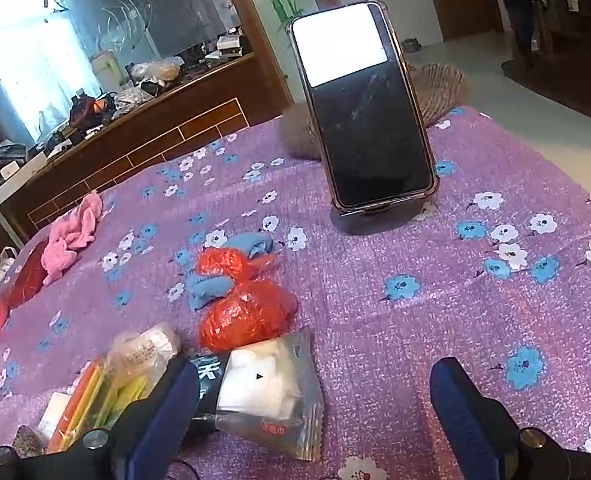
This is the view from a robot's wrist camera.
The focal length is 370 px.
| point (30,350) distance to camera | 32.9 cm |
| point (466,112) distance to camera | 38.9 cm |
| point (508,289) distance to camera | 18.8 cm |
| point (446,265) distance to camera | 22.3 cm |
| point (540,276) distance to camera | 18.5 cm |
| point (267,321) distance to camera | 20.7 cm |
